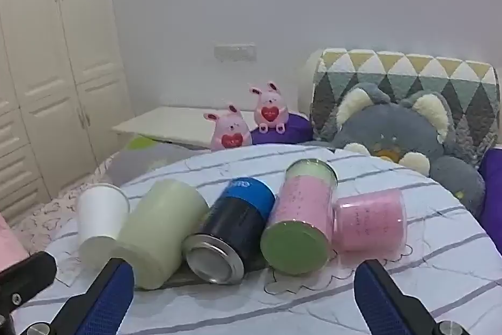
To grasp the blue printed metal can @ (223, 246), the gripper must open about 6 centimeters.
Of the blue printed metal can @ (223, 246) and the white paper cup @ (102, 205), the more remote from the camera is the white paper cup.
